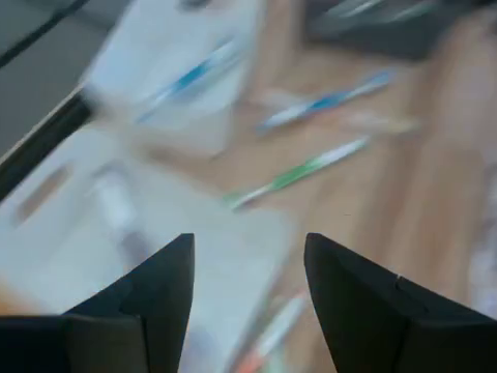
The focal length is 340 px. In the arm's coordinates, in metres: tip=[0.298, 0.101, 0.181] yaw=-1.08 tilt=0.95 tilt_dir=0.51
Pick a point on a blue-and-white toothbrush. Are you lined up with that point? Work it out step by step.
Blue-and-white toothbrush: pixel (382, 78)
Spot straight below the gripper: (244, 345)
Gap right in the picture ≈ 0.181 m
Gap up in the picture ≈ 0.302 m
Picture right, in the arm's axes = (cos(yaw), sin(yaw)) = (cos(-1.08), sin(-1.08)) = (0.471, -0.882)
Picture up, in the arm's axes = (-sin(yaw), cos(yaw)) = (0.882, 0.471)
Move = gap right · picture right + gap up · picture up = 0.181 · (0.471, -0.882) + 0.302 · (0.882, 0.471) = (0.352, -0.017) m
New position = tip + move = (0.298, 0.101) + (0.352, -0.017) = (0.650, 0.084) m
Distance to move = √(0.352² + (-0.017)²) = 0.352 m
Lined up (within 0.02 m)? 0.352 ≥ 0.02, so no
